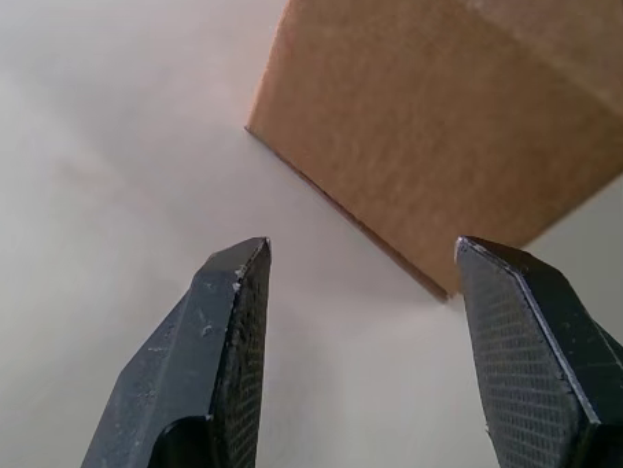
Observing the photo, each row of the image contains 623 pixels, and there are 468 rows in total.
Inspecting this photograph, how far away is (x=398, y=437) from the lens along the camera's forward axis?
10.8 centimetres

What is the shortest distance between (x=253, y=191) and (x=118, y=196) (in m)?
0.030

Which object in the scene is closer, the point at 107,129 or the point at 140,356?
the point at 140,356

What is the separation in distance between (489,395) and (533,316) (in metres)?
0.020

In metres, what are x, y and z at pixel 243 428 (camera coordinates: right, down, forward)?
(-0.009, 0.025, 0.070)

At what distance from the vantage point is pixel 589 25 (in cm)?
7.6

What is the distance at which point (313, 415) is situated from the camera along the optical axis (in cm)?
10.5

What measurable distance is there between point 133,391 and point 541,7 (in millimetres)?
76

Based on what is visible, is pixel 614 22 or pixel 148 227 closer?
pixel 614 22

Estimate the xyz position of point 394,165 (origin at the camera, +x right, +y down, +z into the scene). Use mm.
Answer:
(18, -15, 115)

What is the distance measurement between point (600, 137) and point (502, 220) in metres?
0.027

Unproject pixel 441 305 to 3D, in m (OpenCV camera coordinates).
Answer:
(0.031, 0.017, 0.129)

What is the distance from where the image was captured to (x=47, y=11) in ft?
0.440

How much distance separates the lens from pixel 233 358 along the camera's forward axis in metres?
0.065

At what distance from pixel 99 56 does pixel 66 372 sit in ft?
0.254

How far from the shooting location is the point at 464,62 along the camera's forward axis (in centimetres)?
8.9

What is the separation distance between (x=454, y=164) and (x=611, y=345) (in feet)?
0.160

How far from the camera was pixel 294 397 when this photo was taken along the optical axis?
0.106m

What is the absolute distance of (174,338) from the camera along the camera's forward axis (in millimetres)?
67

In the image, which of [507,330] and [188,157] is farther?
[188,157]

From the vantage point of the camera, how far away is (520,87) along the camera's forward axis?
0.280 feet
